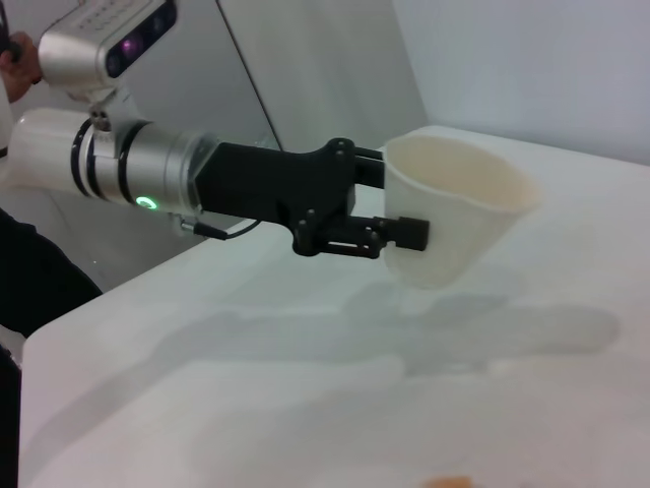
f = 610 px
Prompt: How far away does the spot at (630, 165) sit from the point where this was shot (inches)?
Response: 23.3 inches.

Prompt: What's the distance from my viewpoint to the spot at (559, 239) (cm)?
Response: 52.9 centimetres.

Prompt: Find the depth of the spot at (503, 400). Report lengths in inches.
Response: 15.5 inches.

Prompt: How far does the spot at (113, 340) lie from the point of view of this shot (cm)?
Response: 63.8 centimetres.

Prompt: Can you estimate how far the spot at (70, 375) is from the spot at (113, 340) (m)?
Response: 0.053 metres.

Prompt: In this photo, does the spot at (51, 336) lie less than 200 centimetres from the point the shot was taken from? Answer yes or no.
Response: Yes.

